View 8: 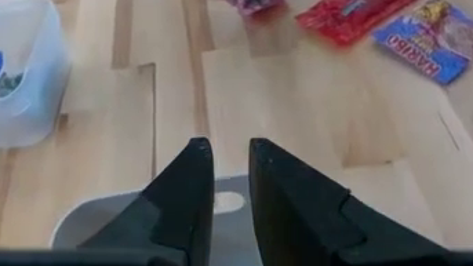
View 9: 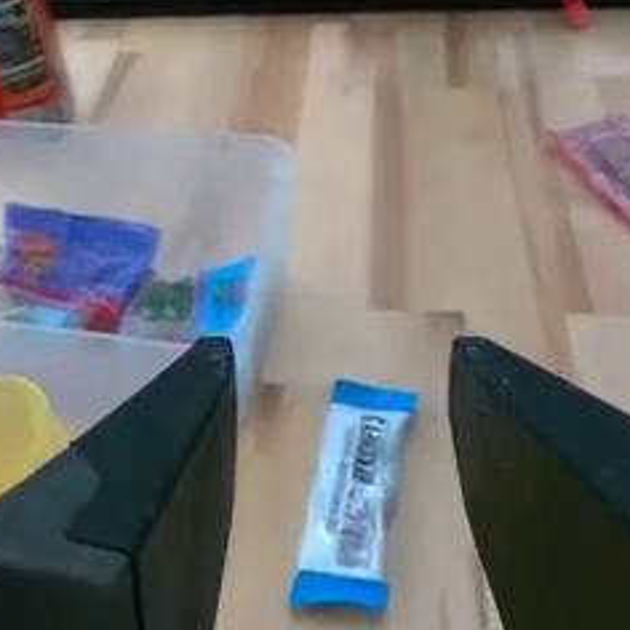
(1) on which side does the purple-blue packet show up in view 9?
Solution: left
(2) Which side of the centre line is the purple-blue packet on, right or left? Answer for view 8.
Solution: right
